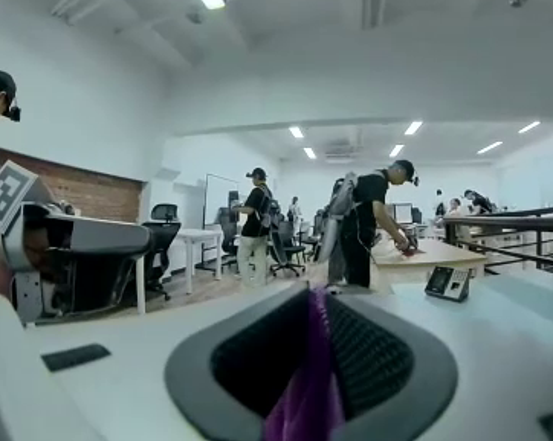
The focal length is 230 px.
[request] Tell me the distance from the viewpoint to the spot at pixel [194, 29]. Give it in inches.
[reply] That's 90.7 inches.
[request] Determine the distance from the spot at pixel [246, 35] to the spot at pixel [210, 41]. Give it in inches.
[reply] roughly 22.6 inches
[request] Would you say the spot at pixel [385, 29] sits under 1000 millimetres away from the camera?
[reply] no
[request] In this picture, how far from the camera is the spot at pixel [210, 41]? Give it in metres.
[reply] The spot at pixel [210, 41] sits about 2.554 metres away.
